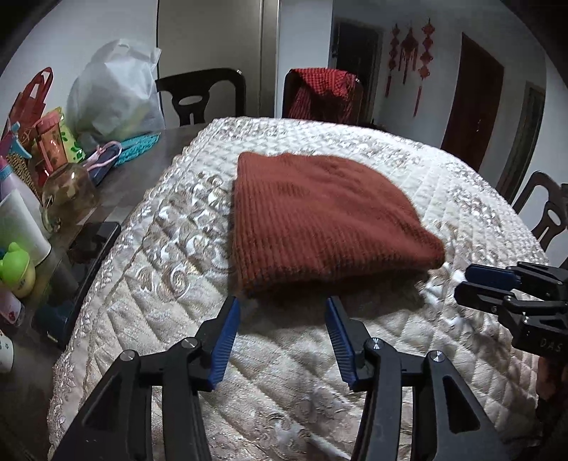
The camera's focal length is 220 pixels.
- 3D dist pixel x=422, y=315 to pixel x=304, y=182: 16.8 cm.
- pixel x=436, y=199 or pixel x=247, y=207 in front: Pixel x=247, y=207.
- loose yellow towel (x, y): Not in the image.
